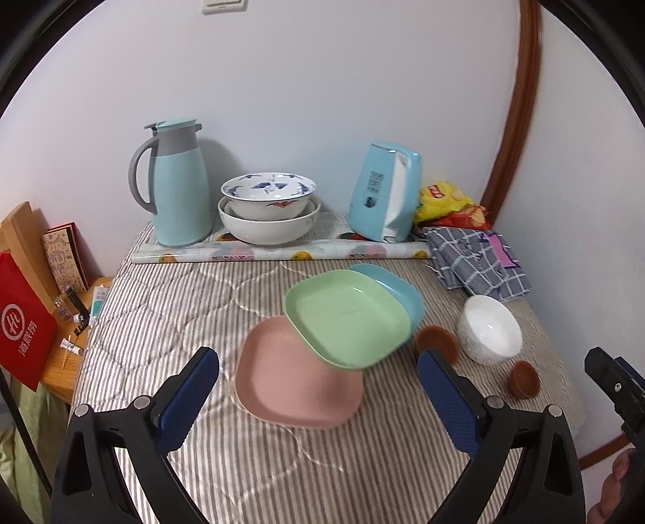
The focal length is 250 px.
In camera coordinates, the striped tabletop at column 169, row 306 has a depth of 333 mm.
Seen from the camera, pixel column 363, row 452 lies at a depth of 224 mm.
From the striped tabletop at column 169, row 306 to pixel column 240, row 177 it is 299 mm.
